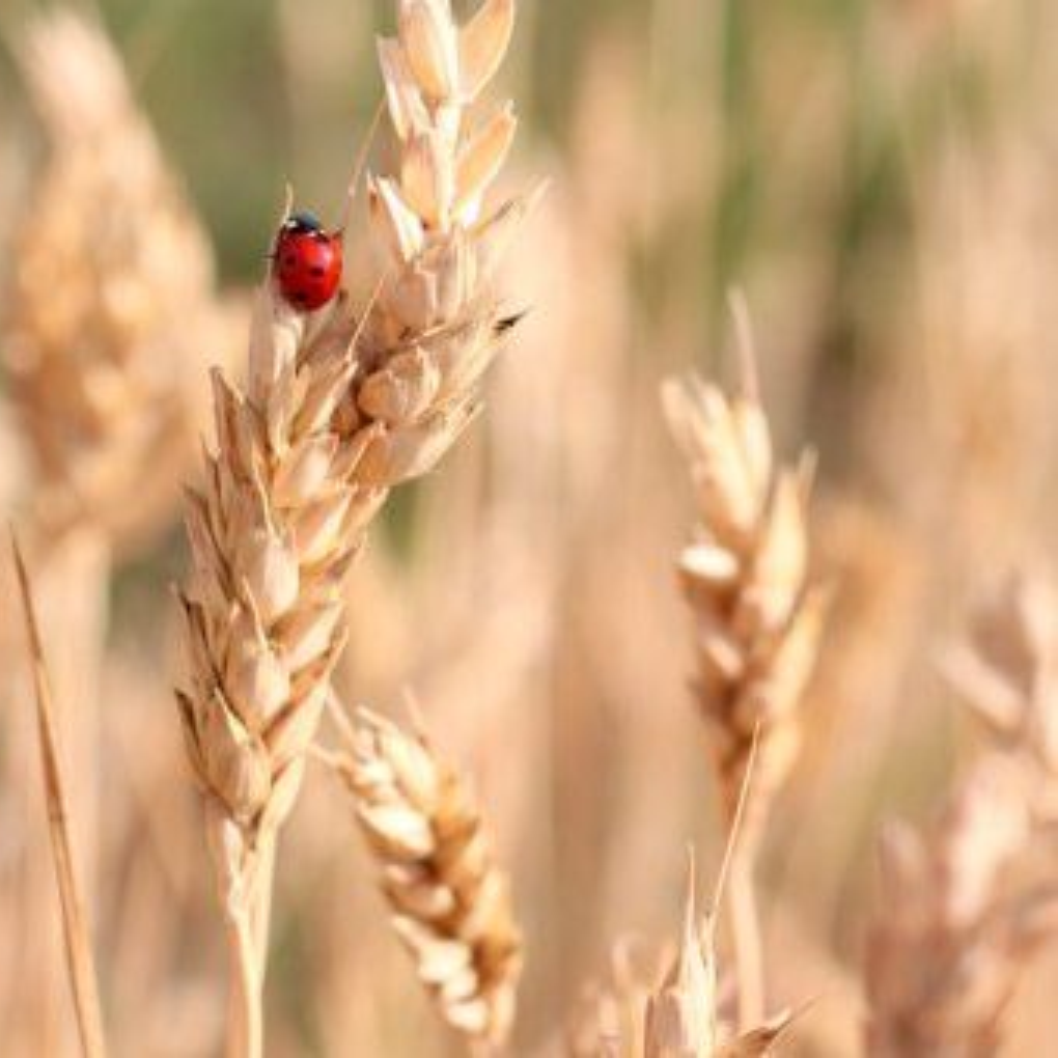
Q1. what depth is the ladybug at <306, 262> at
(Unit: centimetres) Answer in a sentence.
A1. The camera is separated from the ladybug at <306, 262> by 25.3 cm.

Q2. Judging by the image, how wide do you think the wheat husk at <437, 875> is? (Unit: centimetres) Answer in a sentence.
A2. The wheat husk at <437, 875> is roughly 0.9 cm across.

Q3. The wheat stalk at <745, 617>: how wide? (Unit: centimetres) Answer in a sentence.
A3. The wheat stalk at <745, 617> measures 1.0 cm across.

